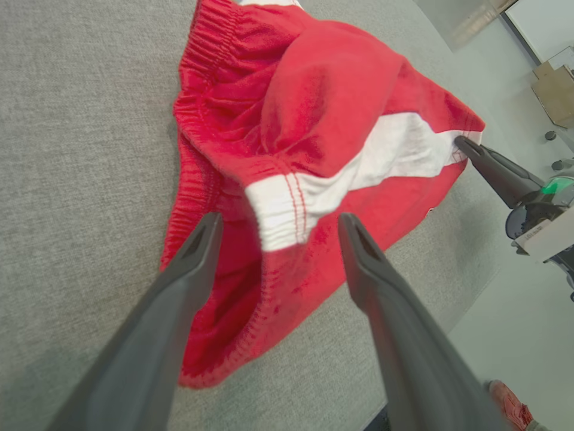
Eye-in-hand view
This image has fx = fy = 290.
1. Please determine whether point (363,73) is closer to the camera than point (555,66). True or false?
true
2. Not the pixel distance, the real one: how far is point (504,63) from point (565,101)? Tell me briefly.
Around 65.2 cm, point to point.
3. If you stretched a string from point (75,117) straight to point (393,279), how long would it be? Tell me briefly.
About 14.9 cm apart.
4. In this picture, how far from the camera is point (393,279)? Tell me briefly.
Close to 7.9 cm.
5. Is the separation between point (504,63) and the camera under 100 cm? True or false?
false
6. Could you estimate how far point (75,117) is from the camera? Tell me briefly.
12.7 cm from the camera.
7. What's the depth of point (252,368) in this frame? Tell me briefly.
Around 14.4 cm.
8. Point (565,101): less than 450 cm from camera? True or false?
true
